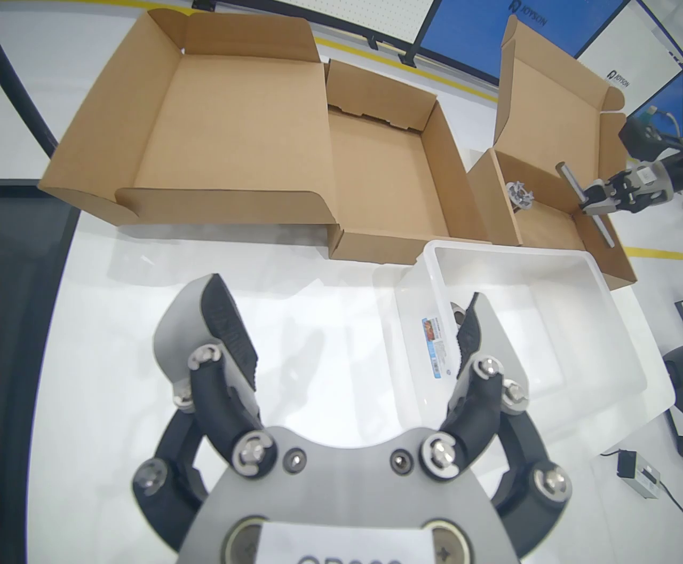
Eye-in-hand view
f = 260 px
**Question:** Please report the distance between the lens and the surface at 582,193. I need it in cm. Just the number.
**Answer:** 41.6

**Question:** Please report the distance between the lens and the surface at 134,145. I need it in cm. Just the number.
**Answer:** 26.7

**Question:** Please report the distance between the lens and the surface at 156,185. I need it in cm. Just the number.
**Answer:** 26.2

